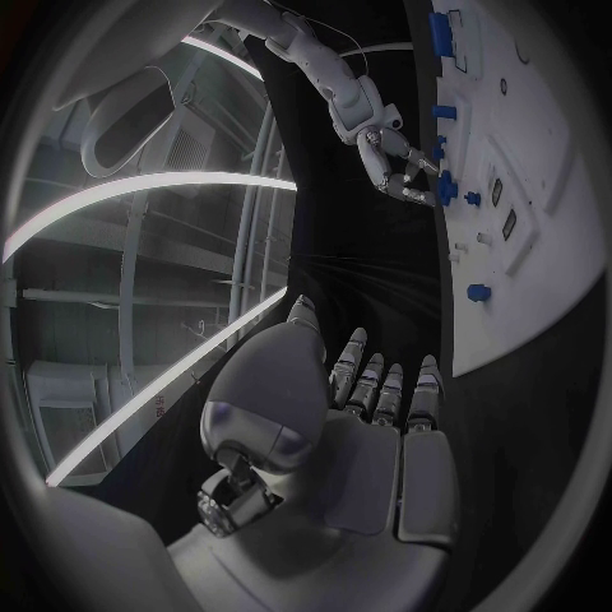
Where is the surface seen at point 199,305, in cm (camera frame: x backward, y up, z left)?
(-210.6, 3.3, 149.0)

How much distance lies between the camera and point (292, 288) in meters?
1.492

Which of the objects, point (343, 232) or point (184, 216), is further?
point (184, 216)

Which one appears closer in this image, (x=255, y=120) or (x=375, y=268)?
(x=375, y=268)

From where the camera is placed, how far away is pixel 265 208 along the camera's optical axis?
2.524 meters

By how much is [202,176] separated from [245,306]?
155.6cm

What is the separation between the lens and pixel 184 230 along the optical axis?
1734mm

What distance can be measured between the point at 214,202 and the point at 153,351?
1812 mm

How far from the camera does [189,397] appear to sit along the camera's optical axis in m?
0.748

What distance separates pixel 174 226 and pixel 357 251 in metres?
2.050

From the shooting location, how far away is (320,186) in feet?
5.035

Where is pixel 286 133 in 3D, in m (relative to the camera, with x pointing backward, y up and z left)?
(-1.248, 1.268, 0.193)

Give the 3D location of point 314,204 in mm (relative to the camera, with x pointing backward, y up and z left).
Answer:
(-1555, 805, -64)

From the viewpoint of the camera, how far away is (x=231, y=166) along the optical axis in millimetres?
2259

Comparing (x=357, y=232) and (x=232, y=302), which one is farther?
(x=232, y=302)

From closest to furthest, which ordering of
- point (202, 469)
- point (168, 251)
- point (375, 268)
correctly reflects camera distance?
1. point (202, 469)
2. point (375, 268)
3. point (168, 251)

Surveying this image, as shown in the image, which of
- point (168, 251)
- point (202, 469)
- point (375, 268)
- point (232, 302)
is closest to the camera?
point (202, 469)

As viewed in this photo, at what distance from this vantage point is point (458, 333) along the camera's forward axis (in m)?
0.180

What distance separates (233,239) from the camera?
2.426 m

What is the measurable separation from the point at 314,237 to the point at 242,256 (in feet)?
4.059

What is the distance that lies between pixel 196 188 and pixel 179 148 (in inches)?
19.72

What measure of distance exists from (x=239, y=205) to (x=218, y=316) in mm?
1437

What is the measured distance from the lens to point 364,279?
3.624 ft
